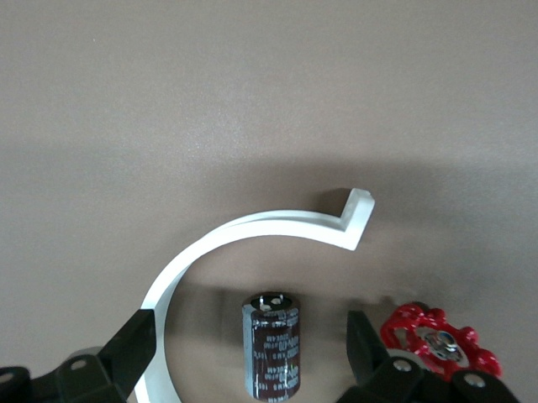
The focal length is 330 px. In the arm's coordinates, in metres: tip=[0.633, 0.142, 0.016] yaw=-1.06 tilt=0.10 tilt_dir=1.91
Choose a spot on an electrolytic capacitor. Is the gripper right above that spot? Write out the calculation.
Electrolytic capacitor: pixel (271, 344)
Spot straight below the gripper: (251, 328)
Gap right in the picture ≈ 0.011 m
Gap up in the picture ≈ -0.005 m
Picture right, in the arm's axes = (cos(yaw), sin(yaw)) = (cos(-1.06), sin(-1.06)) = (0.489, -0.872)
Picture up, in the arm's axes = (-sin(yaw), cos(yaw)) = (0.872, 0.489)
Move = gap right · picture right + gap up · picture up = 0.011 · (0.489, -0.872) + (-0.005) · (0.872, 0.489) = (0.001, -0.012) m
Target = tip + move = (0.633, 0.142) + (0.001, -0.012) = (0.634, 0.130) m
Length of the move = √(0.001² + (-0.012)²) = 0.012 m
Lined up (within 0.02 m)? 0.012 < 0.02, so yes
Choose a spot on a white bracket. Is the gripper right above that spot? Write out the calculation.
White bracket: pixel (252, 232)
Spot straight below the gripper: (251, 328)
Gap right in the picture ≈ 0.002 m
Gap up in the picture ≈ 0.049 m
Picture right, in the arm's axes = (cos(yaw), sin(yaw)) = (cos(-1.06), sin(-1.06)) = (0.489, -0.872)
Picture up, in the arm's axes = (-sin(yaw), cos(yaw)) = (0.872, 0.489)
Move = gap right · picture right + gap up · picture up = 0.002 · (0.489, -0.872) + 0.049 · (0.872, 0.489) = (0.044, 0.022) m
Target = tip + move = (0.633, 0.142) + (0.044, 0.022) = (0.677, 0.164) m
Length of the move = √(0.044² + 0.022²) = 0.049 m
Lined up (within 0.02 m)? 0.049 ≥ 0.02, so no
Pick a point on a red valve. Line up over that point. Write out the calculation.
Red valve: pixel (436, 341)
Spot straight below the gripper: (251, 328)
Gap right in the picture ≈ 0.086 m
Gap up in the picture ≈ 0.000 m
Picture right, in the arm's axes = (cos(yaw), sin(yaw)) = (cos(-1.06), sin(-1.06)) = (0.489, -0.872)
Picture up, in the arm's axes = (-sin(yaw), cos(yaw)) = (0.872, 0.489)
Move = gap right · picture right + gap up · picture up = 0.086 · (0.489, -0.872) + 0.000 · (0.872, 0.489) = (0.042, -0.075) m
Target = tip + move = (0.633, 0.142) + (0.042, -0.075) = (0.675, 0.067) m
Length of the move = √(0.042² + (-0.075)²) = 0.086 m
Lined up before moving (within 0.02 m)? 0.086 ≥ 0.02, so no
